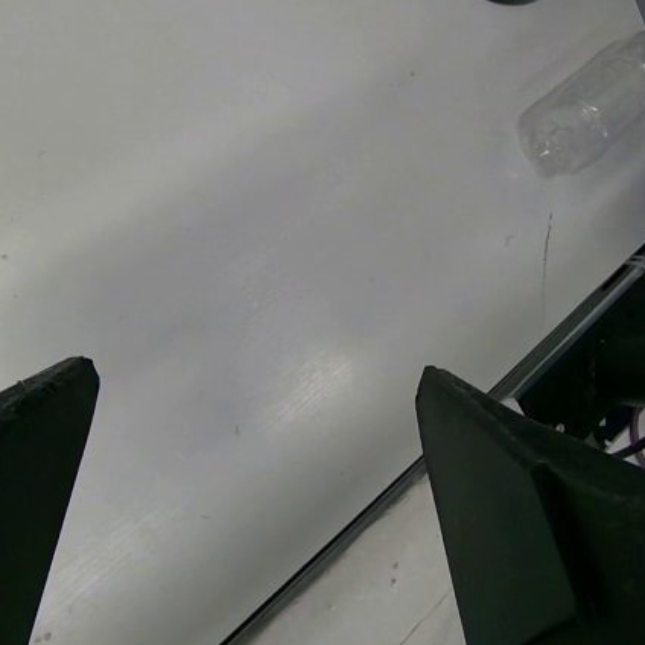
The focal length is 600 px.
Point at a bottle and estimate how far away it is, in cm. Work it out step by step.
Position in the image: (568, 130)
Edges: (588, 62), (636, 122)
Size in the image = √((636 - 588)² + (122 - 62)²) = 77 px
Actual size ≈ 6.5 cm
Depth = focal length × actual size / size in the image = 600 × 6.5 / 77 = 50.6 cm
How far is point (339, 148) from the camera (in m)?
0.427
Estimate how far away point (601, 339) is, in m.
0.524
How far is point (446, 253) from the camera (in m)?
0.466
